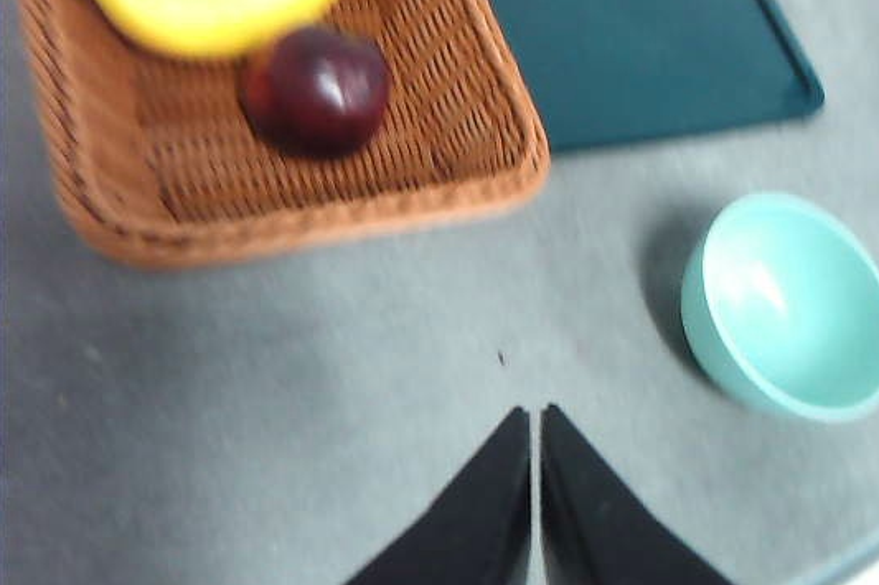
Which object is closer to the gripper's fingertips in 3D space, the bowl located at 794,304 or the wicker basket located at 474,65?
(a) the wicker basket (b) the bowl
a
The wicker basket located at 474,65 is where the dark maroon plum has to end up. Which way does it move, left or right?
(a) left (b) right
b
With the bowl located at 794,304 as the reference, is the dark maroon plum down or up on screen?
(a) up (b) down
a
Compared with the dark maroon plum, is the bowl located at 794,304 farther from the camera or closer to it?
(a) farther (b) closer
a
